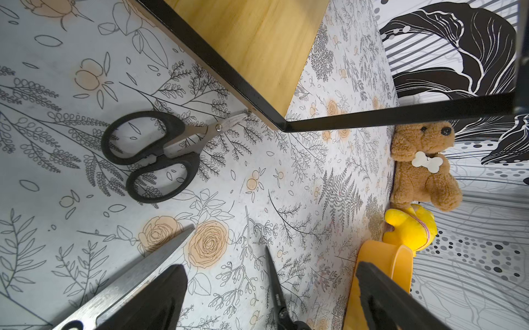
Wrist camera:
How much up or down, in end-effector terms, separates the jaws' aim from the black scissors at pixel x=179, y=131 (m)? Reply in plain English.
Jog 0.047 metres up.
Moving forward 0.17 metres along where it's aimed, does the hand stay short of the black scissors at pixel x=179, y=131?
no
how far sideways is the black scissors at pixel x=179, y=131 from the tool tip
Measure in m. Reply in plain English.
Looks like 0.066 metres to the left.
